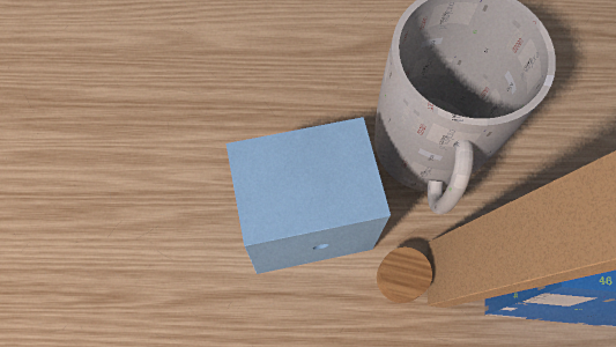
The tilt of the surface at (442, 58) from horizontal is 88 degrees.
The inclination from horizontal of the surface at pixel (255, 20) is 0 degrees.
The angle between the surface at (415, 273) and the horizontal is 0 degrees.
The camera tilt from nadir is 21 degrees.
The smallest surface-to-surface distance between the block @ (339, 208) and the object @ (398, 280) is 1.1 centimeters.
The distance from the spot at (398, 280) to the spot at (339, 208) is 8.0 centimeters.
